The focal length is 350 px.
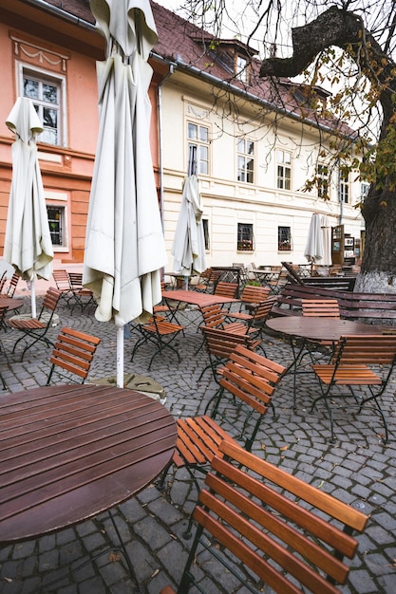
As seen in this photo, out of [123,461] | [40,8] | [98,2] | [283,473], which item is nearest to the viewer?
[283,473]

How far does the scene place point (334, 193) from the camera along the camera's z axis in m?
20.9

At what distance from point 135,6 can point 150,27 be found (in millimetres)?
253

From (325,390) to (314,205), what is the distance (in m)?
16.9

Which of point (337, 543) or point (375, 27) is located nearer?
point (337, 543)

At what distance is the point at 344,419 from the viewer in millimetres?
3381

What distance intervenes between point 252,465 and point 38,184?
608 cm

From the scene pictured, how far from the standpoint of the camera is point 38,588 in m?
1.63

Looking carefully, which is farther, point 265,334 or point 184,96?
point 184,96

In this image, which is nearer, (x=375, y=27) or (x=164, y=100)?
(x=375, y=27)

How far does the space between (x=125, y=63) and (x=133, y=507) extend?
3256 millimetres

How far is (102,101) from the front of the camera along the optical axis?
2871 millimetres

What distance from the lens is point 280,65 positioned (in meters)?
6.21

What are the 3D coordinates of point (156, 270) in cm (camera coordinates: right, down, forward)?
(-36, -22, 295)

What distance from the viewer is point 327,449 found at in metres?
2.84

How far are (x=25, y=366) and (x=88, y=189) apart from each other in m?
7.97

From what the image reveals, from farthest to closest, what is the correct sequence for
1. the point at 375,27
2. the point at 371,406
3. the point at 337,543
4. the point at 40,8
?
the point at 40,8 > the point at 375,27 > the point at 371,406 > the point at 337,543

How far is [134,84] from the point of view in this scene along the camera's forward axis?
9.06ft

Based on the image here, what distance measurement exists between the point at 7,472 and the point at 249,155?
645 inches

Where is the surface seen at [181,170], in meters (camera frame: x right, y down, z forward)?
(-0.62, -4.88, 13.33)

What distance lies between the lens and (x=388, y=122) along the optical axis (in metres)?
6.54

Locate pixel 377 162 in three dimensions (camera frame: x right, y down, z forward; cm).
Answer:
(255, -191, 491)

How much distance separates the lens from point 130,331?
6.43 meters
